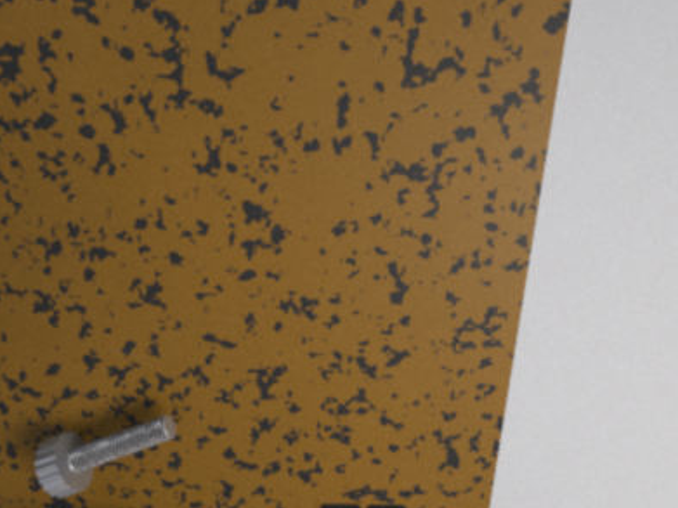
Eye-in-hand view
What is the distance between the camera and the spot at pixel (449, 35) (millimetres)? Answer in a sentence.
From the look of it, the spot at pixel (449, 35) is 193 millimetres from the camera.
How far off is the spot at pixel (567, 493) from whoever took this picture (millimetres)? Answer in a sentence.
The distance between the lens and the spot at pixel (567, 493) is 249 millimetres.
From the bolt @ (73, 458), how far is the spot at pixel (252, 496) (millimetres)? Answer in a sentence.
The straight-line distance between the bolt @ (73, 458) and the spot at pixel (252, 496) is 75 millimetres.
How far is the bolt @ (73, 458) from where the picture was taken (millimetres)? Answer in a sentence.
The bolt @ (73, 458) has a depth from the camera of 217 millimetres.
